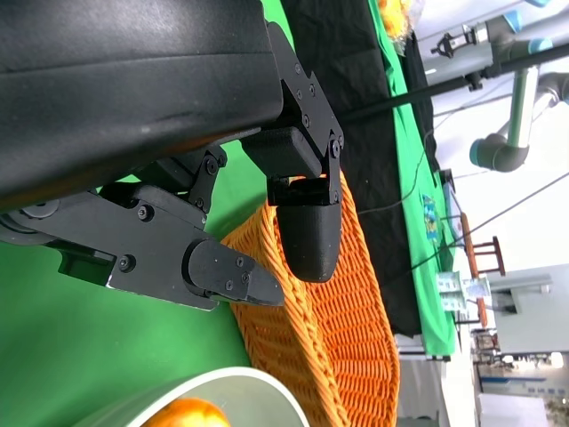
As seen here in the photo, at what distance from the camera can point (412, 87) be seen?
0.992 metres

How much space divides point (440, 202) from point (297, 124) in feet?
4.028

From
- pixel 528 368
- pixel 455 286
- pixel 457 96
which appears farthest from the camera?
pixel 528 368

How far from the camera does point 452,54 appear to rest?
3.972 ft

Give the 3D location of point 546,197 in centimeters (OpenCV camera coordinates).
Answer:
(124.4, -7.9, 167.6)

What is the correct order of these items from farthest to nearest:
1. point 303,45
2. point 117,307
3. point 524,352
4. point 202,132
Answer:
point 524,352, point 303,45, point 117,307, point 202,132

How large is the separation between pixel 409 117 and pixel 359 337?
2.007ft

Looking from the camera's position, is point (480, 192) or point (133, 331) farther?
point (480, 192)

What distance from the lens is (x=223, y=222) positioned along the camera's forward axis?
320 millimetres

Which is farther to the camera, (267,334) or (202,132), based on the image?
(267,334)

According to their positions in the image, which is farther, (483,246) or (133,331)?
(483,246)

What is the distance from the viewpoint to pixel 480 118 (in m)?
1.674

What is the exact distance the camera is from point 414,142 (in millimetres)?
870

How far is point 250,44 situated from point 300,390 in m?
0.273

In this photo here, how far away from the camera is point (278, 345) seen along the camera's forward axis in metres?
0.279

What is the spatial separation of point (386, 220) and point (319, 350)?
0.628 meters

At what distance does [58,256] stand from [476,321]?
1.056 metres

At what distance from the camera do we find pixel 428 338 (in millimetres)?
874

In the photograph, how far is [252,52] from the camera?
7.3cm

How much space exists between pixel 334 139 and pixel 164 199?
62 millimetres

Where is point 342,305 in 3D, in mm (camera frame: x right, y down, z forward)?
(62, 109, 417)

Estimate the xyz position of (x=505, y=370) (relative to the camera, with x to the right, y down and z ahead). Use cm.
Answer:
(315.1, 229.1, 505.0)

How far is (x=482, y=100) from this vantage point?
164.2 cm
